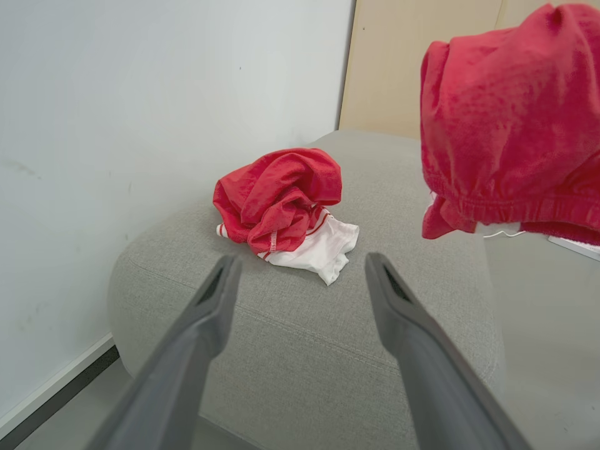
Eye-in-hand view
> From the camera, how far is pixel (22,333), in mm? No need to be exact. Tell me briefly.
In camera coordinates, pixel (22,333) has a depth of 442 millimetres.
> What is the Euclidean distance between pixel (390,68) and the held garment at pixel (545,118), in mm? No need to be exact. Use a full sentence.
A straight line from pixel (390,68) to the held garment at pixel (545,118) would be 1408 millimetres long.
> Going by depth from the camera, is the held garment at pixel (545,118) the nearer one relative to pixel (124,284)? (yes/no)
yes
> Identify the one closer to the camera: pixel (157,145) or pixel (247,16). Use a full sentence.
Looking at pixel (157,145) and pixel (247,16), the camera sits closer to pixel (157,145).
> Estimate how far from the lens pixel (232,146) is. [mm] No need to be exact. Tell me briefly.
In camera coordinates, pixel (232,146) has a depth of 824 millimetres.
